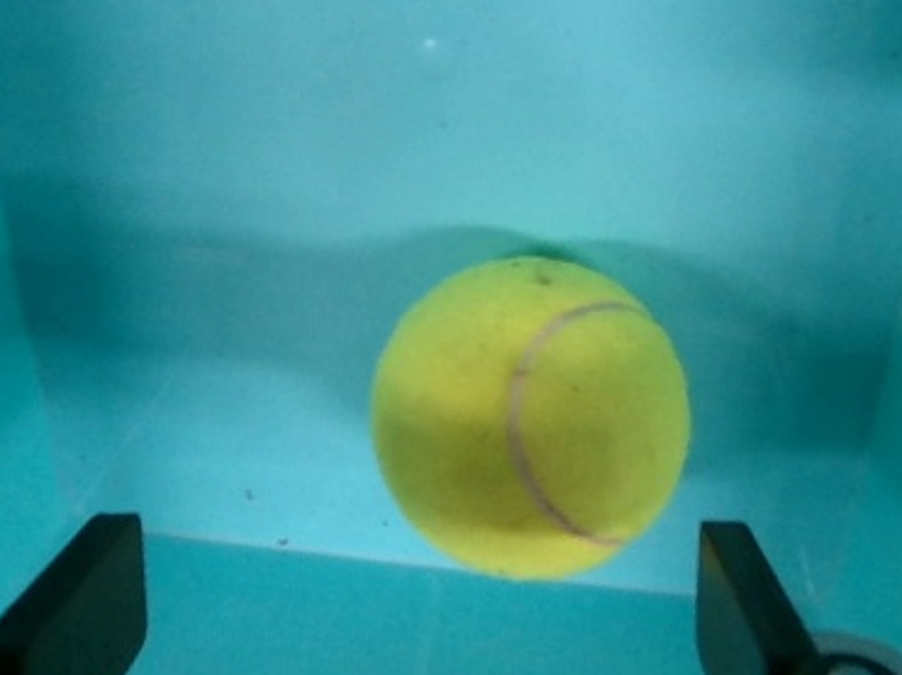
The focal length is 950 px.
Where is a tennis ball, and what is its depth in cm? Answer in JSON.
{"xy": [530, 415], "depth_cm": 16.7}
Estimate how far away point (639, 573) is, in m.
0.250
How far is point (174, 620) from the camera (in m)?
0.243
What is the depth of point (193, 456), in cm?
25.0
